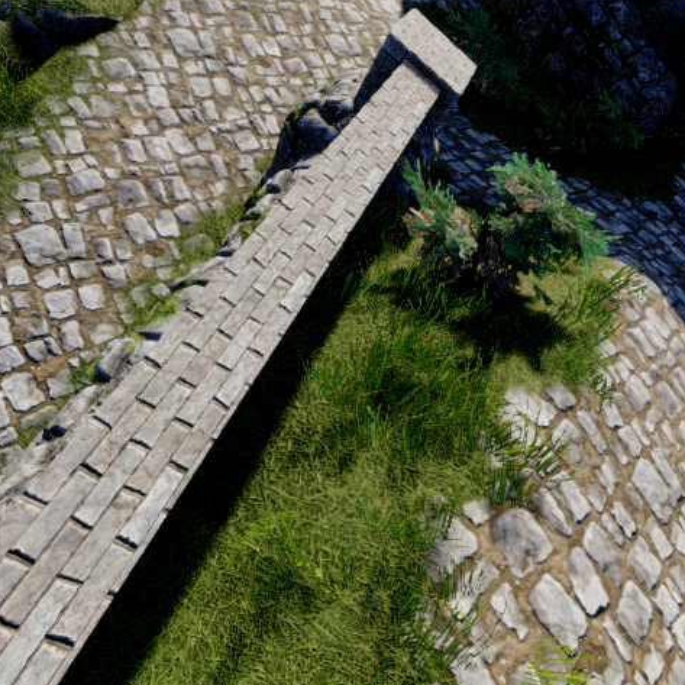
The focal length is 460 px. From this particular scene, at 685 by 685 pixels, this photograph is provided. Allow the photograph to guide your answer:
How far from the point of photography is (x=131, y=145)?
22.6 feet

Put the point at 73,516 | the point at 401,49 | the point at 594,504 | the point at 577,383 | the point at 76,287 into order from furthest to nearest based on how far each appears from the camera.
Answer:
the point at 76,287
the point at 401,49
the point at 577,383
the point at 594,504
the point at 73,516

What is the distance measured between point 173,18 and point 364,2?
13.5ft

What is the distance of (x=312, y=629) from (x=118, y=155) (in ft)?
21.4

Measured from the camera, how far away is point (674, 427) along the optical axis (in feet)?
13.8

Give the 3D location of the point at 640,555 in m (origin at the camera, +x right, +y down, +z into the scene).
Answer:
(2.27, 1.62, 3.17)

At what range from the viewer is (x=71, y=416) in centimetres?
334

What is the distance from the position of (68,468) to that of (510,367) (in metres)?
3.18

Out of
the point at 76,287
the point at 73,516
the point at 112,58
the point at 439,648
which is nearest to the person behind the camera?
the point at 73,516

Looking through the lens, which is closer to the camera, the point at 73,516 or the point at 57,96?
the point at 73,516

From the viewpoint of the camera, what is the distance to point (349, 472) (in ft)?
10.0

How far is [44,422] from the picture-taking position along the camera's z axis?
5439 mm

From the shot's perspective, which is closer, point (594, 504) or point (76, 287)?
point (594, 504)

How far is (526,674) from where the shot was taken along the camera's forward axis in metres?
2.33

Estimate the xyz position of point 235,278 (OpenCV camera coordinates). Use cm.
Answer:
(-61, -36, 285)

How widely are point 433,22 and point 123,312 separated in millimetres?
9160

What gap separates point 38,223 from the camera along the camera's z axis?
6.15m

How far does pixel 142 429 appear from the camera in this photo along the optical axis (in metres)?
2.21

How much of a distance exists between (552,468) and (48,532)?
3.03 metres

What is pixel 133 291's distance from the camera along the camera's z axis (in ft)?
20.5

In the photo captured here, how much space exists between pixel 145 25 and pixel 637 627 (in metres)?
9.52

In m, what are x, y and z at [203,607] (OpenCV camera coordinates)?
(-0.77, 1.50, 2.59)

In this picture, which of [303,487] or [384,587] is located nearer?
[384,587]
